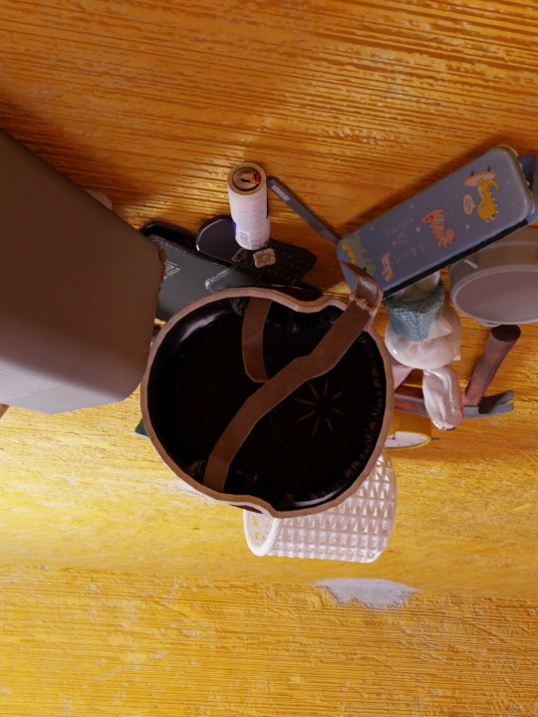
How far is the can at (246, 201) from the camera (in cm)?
78.2
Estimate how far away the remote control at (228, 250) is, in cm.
86.1
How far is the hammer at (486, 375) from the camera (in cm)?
111.8
